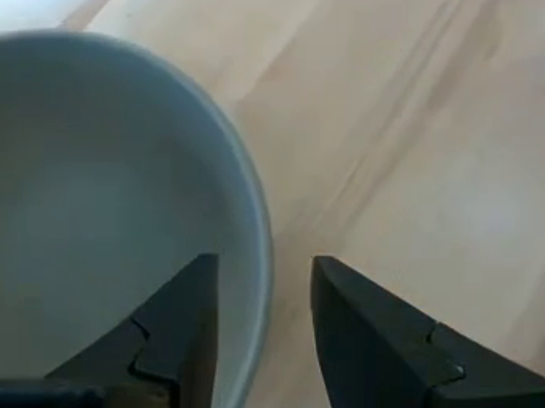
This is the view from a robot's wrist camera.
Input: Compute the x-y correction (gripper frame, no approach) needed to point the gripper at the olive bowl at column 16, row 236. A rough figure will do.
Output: left: 3 inches / down: 1 inch
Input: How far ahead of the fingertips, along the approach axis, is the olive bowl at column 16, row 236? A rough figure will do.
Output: 3 inches
